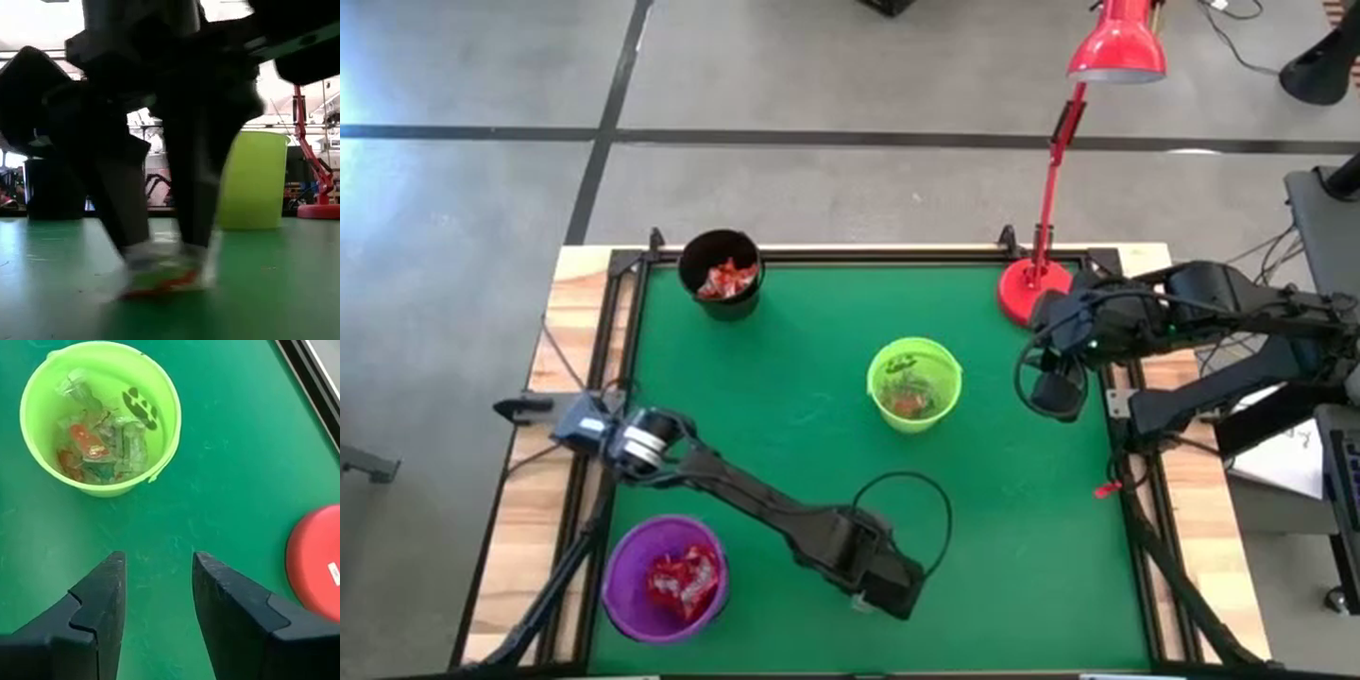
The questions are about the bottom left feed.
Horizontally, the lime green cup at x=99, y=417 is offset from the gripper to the left.
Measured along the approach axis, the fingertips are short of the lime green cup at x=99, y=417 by 30 centimeters.
